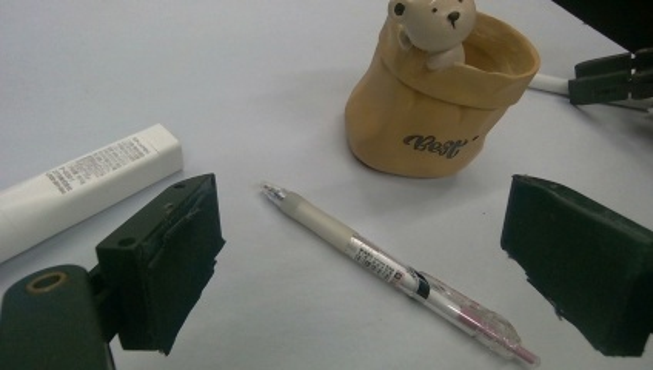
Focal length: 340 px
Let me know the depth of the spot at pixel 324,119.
Approximately 22.2 cm.
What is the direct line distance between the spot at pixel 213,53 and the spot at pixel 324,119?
Around 9.9 cm, point to point.
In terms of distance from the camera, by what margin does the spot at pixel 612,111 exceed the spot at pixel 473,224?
Estimated 11.7 cm.
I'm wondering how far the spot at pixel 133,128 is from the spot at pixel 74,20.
It comes to 12.1 cm.
